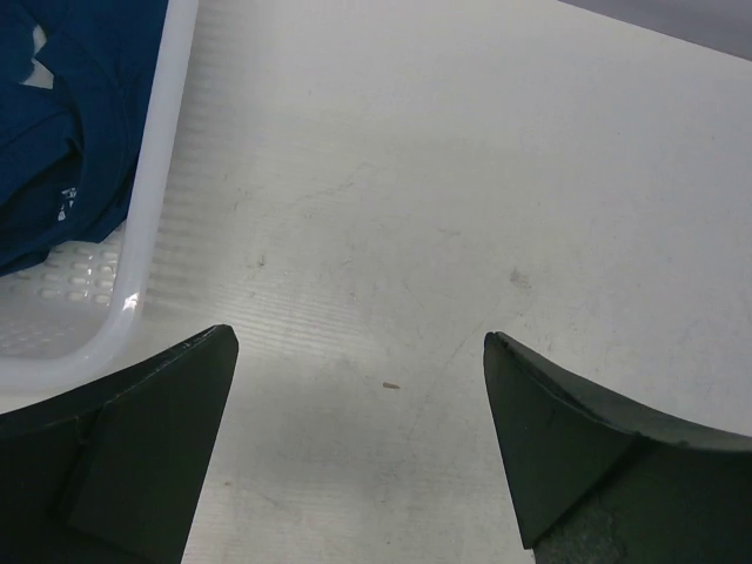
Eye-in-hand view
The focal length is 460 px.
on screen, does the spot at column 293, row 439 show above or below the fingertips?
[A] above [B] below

B

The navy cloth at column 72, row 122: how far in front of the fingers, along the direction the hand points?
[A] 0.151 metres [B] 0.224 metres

A

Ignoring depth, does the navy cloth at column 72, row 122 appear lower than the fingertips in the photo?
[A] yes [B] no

B

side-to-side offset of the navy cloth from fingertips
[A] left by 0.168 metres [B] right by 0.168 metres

A

